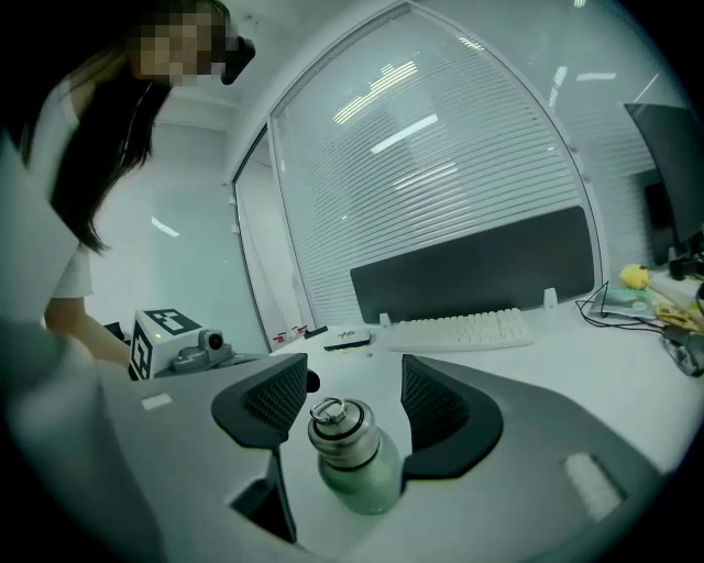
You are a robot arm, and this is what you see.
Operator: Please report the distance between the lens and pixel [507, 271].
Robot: about 35.2 cm
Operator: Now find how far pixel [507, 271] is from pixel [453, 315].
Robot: about 20.1 cm
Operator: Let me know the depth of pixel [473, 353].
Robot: about 28.8 cm
